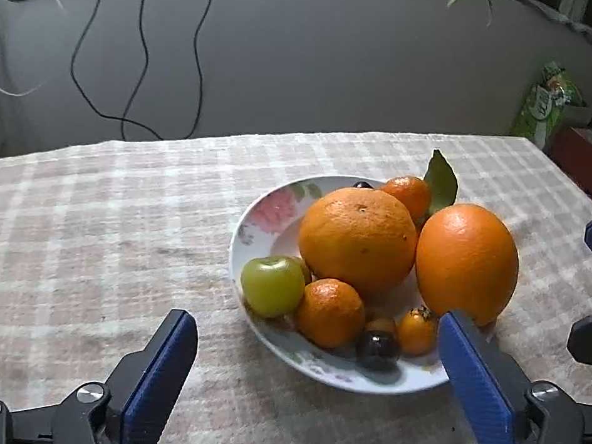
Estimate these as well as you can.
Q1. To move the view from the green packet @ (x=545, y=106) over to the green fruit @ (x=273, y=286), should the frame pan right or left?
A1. Left

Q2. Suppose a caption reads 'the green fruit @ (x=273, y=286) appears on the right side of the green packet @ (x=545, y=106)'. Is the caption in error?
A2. Yes

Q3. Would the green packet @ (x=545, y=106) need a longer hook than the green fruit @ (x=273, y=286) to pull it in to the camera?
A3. Yes

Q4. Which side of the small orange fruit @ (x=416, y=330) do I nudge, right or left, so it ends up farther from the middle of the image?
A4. Left

